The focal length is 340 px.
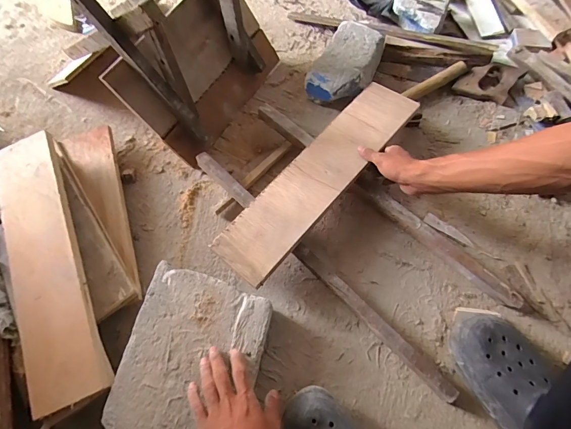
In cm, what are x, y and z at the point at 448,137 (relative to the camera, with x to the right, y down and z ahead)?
(35.5, -16.7, 74.5)

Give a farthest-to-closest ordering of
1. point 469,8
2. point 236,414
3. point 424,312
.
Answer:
point 469,8
point 424,312
point 236,414

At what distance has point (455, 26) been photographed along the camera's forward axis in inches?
34.88

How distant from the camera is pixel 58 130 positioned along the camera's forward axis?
779 millimetres

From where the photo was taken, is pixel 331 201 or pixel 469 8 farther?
pixel 469 8

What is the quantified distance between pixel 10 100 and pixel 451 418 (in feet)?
3.686

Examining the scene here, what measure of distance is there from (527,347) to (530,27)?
2.583 feet

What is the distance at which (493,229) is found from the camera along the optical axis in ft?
2.171

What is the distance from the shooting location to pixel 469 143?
0.737 metres

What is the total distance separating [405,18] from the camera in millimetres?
830

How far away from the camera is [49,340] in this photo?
1.740 feet

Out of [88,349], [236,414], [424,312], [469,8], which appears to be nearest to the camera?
[236,414]

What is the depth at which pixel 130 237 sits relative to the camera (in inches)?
25.18

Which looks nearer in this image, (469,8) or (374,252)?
(374,252)

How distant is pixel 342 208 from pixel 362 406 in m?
0.346

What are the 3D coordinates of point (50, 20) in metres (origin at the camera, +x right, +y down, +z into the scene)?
(-0.627, -0.517, 0.914)

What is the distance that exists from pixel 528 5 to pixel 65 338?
4.044 ft

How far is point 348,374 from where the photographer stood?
22.19 inches

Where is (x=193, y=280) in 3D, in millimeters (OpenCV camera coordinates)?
(-150, 107, 558)

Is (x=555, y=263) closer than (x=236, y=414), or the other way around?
(x=236, y=414)

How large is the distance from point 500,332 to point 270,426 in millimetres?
366

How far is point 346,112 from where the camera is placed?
27.17 inches

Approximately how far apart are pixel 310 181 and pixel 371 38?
0.388m
